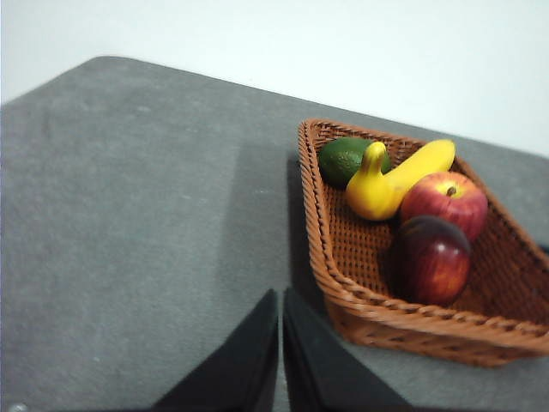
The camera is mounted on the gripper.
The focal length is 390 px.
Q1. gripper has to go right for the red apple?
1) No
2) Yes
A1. 2

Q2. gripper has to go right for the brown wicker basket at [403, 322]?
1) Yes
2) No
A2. 1

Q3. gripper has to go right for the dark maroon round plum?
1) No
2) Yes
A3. 2

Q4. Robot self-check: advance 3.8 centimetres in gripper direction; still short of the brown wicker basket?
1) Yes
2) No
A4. 1

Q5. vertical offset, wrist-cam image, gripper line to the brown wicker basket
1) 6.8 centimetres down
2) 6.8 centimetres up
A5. 1

